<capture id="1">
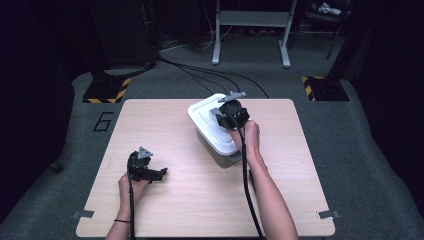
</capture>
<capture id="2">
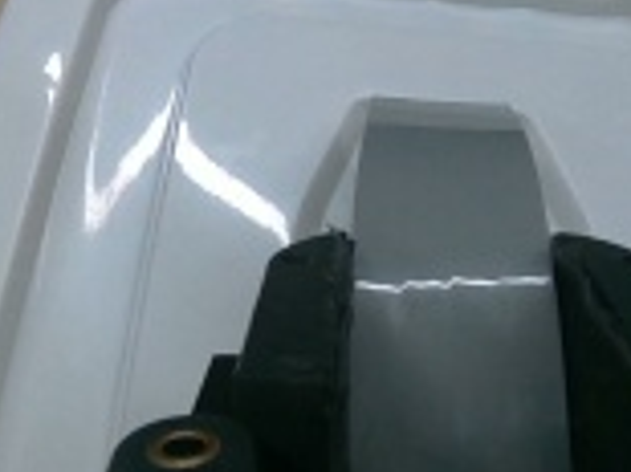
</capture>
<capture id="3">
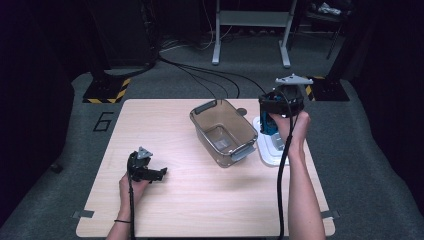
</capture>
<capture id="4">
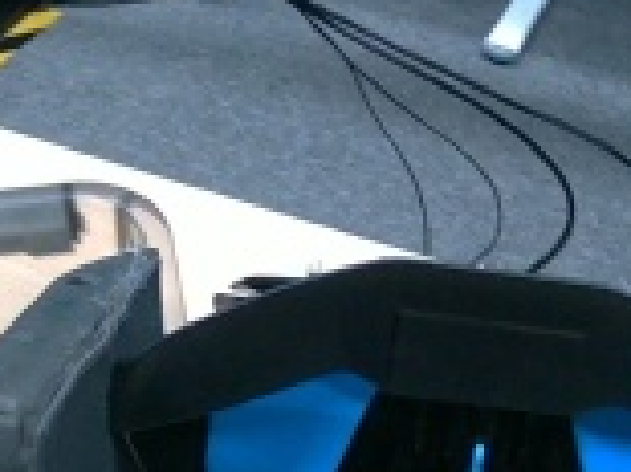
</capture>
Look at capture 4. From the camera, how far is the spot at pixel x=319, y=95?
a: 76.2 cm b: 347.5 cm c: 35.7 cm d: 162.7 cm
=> d
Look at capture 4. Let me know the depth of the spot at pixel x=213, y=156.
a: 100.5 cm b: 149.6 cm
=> b
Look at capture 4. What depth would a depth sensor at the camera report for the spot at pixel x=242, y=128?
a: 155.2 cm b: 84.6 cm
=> a
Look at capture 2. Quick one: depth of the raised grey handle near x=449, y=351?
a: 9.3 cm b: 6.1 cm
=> a
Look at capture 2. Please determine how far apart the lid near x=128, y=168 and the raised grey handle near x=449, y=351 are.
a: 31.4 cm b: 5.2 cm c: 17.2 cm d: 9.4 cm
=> d
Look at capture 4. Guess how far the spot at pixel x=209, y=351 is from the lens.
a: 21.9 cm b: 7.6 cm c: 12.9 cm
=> b
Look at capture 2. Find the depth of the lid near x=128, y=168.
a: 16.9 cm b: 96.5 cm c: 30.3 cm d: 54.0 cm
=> a
